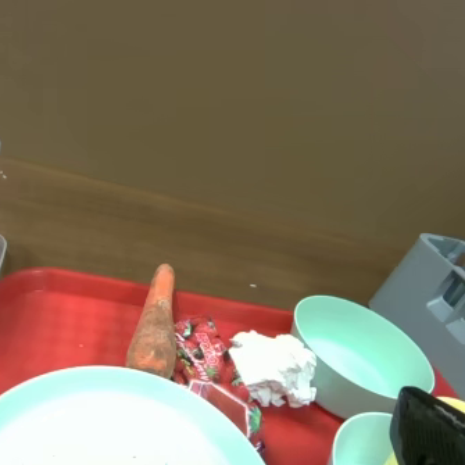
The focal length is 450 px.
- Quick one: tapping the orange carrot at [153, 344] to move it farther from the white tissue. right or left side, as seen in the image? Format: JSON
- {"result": "right"}
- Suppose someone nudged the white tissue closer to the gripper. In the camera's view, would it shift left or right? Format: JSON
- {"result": "left"}
